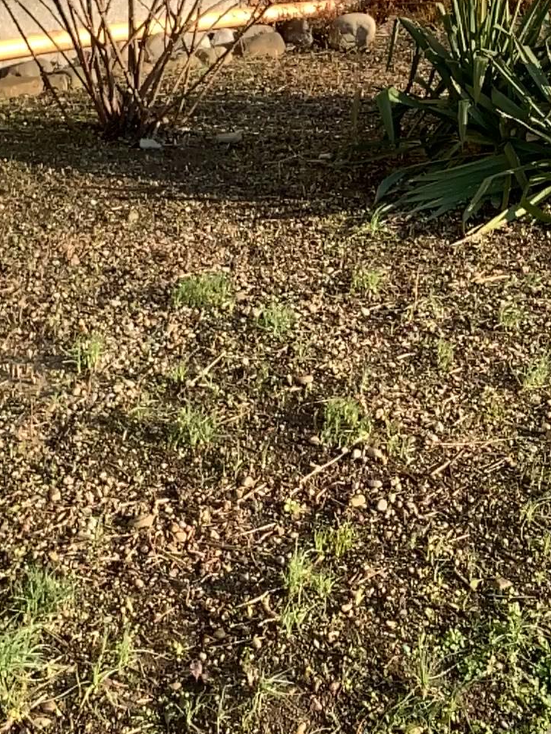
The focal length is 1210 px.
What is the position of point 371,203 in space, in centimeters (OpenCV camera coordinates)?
(36, -61, 451)

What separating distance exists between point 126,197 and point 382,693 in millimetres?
2846

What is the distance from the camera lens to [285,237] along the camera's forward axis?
4.20m

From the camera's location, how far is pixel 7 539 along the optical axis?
2549 millimetres

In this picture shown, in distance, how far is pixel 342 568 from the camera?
8.15ft

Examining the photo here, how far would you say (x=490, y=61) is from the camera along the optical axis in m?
4.72

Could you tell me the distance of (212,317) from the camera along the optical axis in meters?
3.60

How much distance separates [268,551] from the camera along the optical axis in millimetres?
2540

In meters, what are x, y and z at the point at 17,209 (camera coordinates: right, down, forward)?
(-0.96, -0.59, 4.47)

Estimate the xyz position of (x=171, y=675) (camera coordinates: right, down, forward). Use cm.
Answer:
(-18, 54, 217)

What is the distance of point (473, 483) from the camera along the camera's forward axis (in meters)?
2.79

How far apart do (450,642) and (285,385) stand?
109 cm

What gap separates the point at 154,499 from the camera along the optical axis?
272cm

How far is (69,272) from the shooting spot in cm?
392
